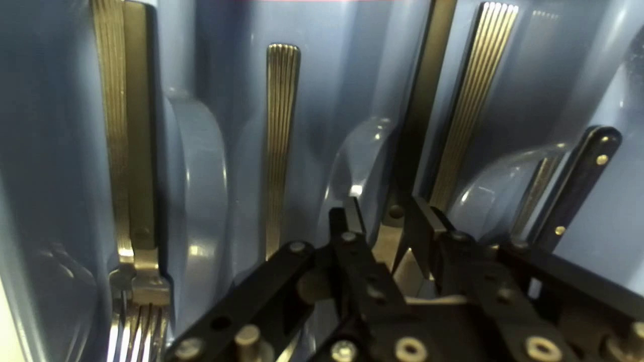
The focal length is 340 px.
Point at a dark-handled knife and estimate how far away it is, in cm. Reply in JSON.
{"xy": [425, 91], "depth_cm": 15.0}
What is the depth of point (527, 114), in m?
0.15
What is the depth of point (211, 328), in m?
0.09
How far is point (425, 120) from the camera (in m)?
0.15
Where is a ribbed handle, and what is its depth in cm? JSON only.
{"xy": [282, 101], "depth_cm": 15.3}
